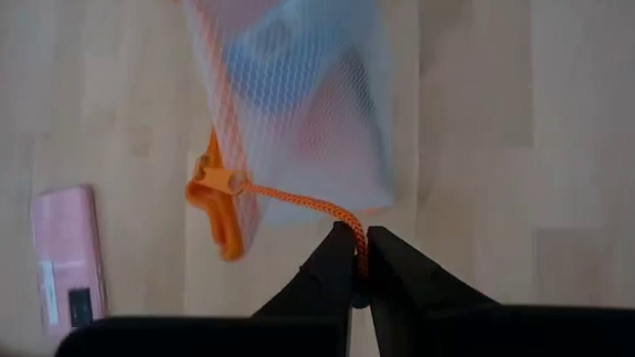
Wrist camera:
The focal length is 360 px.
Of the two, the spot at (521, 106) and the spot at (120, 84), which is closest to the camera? Going with the spot at (521, 106).
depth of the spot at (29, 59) That's 0.401 metres.
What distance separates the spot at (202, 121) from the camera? It's roughly 0.346 metres from the lens.
